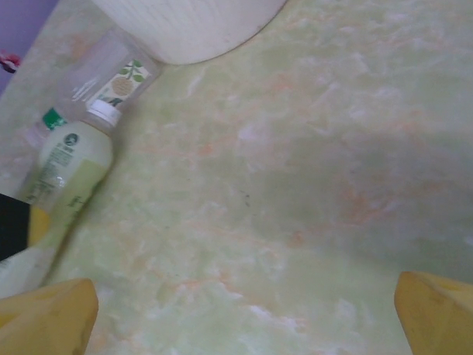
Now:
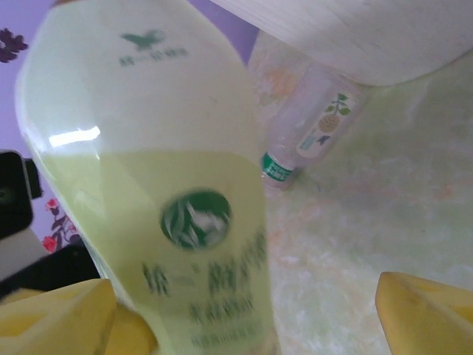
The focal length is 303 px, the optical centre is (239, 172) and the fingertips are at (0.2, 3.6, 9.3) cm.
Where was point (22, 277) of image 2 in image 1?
out of view
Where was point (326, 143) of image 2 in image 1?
[119, 105]
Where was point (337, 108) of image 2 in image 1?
[131, 73]
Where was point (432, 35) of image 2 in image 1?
[208, 26]
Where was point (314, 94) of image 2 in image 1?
[110, 55]
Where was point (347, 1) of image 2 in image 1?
out of view
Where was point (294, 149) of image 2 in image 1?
[84, 105]
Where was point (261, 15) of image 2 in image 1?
out of view
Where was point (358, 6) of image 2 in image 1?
out of view
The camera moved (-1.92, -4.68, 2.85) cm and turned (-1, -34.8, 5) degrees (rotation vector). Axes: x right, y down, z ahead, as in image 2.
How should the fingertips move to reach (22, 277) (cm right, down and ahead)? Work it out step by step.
In image 1: out of view, so can't triangulate
Depth ≈ 13.2 cm
Right of the camera = (x - centre x) × depth / focal length = (22 - 239) × 13.2 / 303 = -9.5 cm
Down from the camera = (y - centre y) × depth / focal length = (277 - 172) × 13.2 / 303 = 4.6 cm
From the fingertips = (right, down, depth) - fingertips = (-9.5, 4.6, 13.2) - (0.2, 3.6, 9.3) = (-9.7, 1.0, 3.9) cm
Would closing now pinch that exact spot? no
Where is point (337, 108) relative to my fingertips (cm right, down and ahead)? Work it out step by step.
In image 1: (131, 73)
Lens distortion: small
Corrected for the turn = (131, 73) rotated by (1, 34.8, -5) degrees = (313, 72)
Disparity in y = 72 - 108 = -36 px
Pixels from centre = 72 - 172 = -100 px
Depth = (focal length × move down - pixels from centre × move ahead) / disparity = (303 × (-4.68) - (-100) × 2.85) / (-36) = (-1418.04 - (-285)) / (-36) = -1133.04 / (-36) = 31.5 cm
Right of the camera = (x - centre x) × depth / focal length = (337 - 239) × 31.5 / 303 = 10.2 cm
Down from the camera = (y - centre y) × depth / focal length = (108 - 172) × 31.5 / 303 = -6.7 cm
From the fingertips = (right, down, depth) - fingertips = (10.2, -6.7, 31.5) - (0.2, 3.6, 9.3) = (10.0, -10.3, 22.2) cm
Would closing now pinch that exact spot? no
